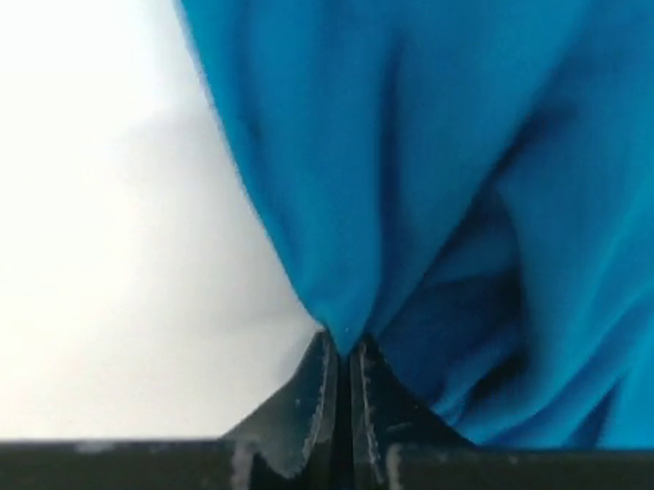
In this image, the depth of the point at (414,416) is roughly 89 mm.
The depth of the blue t-shirt near (504,152) is 137 mm.
The actual distance between the point at (561,287) and the blue t-shirt near (504,152) is close to 37 mm.
